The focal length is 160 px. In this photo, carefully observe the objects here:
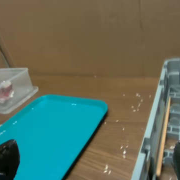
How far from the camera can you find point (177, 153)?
89 mm

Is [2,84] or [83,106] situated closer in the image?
[83,106]

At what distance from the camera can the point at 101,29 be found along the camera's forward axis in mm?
612

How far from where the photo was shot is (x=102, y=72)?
0.711 metres

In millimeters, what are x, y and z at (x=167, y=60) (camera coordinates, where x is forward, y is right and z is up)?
(459, 225, 85)

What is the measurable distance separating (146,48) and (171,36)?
0.288ft

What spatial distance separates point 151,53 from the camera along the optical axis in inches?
22.54

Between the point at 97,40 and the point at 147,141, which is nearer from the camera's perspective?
the point at 147,141

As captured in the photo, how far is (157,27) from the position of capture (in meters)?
0.519

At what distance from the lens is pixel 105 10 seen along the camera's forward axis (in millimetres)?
567

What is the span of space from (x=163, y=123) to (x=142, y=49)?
1.039ft

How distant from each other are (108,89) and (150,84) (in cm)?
14.8

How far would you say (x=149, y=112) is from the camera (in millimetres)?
433

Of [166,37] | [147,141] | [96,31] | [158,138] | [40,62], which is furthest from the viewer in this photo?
[40,62]

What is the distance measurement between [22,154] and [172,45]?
550mm

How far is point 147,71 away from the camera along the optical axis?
0.612m

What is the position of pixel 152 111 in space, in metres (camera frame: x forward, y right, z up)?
(0.283, 0.111, -0.038)

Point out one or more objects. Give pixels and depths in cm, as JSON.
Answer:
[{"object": "brown cardboard wall", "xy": [87, 35], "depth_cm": 64.9}]
